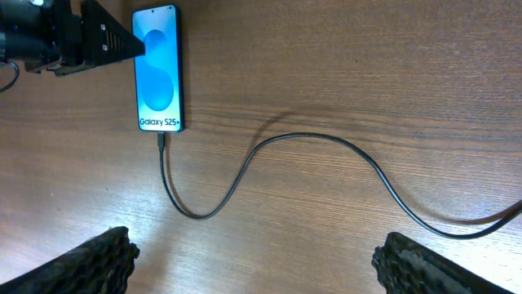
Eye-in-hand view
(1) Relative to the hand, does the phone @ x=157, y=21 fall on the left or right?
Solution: Left, I think.
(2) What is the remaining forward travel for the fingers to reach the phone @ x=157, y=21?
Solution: Close to 30.0 centimeters.
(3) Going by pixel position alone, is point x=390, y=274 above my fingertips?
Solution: No.
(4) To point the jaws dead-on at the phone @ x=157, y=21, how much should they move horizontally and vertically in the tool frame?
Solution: The gripper should go 13.2 centimeters left and 7.6 centimeters up.
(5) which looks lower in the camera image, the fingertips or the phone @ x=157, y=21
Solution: In the camera image, the fingertips appear lower than the phone @ x=157, y=21.
